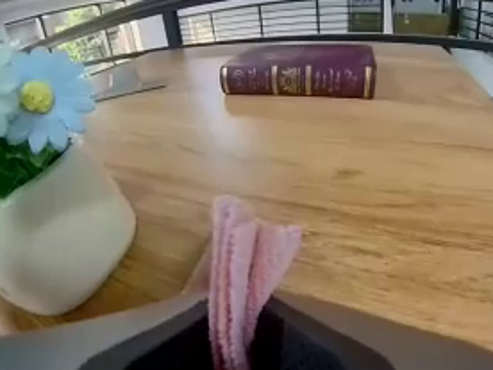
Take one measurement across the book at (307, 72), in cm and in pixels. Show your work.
Actual size ~ 21.9 cm
Opposite edges: (218, 72), (376, 72)
Apparent size = 376 - 218 = 158 px
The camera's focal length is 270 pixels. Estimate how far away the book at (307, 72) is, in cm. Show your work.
Distance = focal length * actual size / apparent size = 270 * 21.9 / 158 = 37.4 cm
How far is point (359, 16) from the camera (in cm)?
484.9
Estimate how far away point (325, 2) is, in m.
5.017
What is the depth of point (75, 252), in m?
0.130
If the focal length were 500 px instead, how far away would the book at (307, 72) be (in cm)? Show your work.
Distance = focal length * actual size / apparent size = 500 * 21.9 / 158 = 69.3 cm
